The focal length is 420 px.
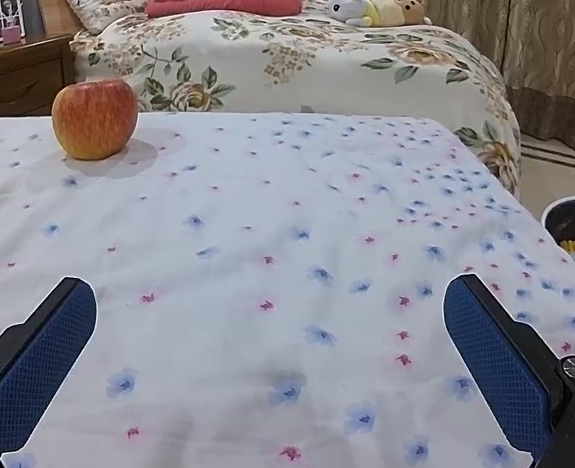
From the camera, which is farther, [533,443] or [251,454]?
[251,454]

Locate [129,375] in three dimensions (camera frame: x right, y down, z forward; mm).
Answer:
(-76, 72, 192)

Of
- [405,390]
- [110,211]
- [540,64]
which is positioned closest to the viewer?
[405,390]

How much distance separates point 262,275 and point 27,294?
0.149 m

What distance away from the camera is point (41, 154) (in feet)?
1.300

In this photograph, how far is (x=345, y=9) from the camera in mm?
1281

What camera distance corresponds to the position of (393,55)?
3.231ft

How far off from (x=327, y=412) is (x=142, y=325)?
0.357 feet

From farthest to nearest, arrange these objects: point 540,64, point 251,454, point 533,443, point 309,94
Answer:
point 540,64 → point 309,94 → point 251,454 → point 533,443

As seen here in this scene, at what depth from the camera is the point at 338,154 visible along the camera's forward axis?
420 mm

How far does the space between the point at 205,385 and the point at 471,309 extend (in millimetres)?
136

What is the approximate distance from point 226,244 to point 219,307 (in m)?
0.061

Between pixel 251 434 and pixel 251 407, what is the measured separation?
1.5 centimetres

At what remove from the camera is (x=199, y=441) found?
0.543ft

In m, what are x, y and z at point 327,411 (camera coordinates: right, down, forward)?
(0.019, 0.082, 0.183)

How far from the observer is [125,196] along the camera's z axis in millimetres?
334

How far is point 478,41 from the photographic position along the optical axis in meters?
1.786

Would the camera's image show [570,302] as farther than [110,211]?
No

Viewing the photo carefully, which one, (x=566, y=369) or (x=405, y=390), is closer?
(x=566, y=369)

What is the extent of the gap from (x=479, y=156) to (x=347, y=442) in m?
0.895

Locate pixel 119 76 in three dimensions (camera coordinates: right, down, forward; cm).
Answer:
(-55.6, -50.4, 124.7)

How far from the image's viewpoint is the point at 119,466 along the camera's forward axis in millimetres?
150

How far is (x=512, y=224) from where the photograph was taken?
12.26 inches
